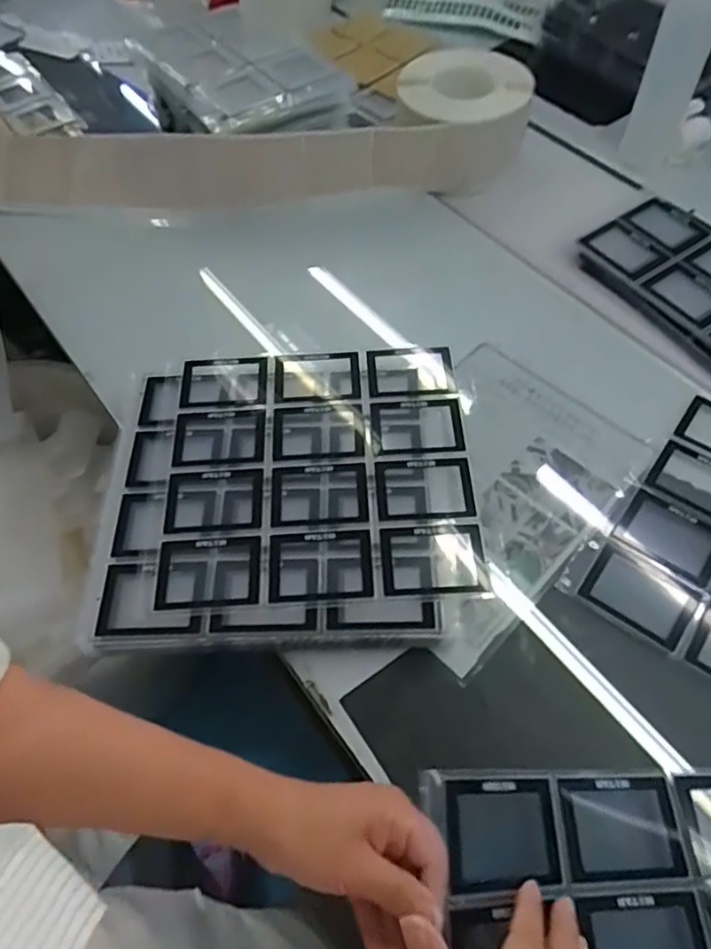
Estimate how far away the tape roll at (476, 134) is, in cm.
80.7
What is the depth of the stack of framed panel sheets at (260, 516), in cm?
56.9
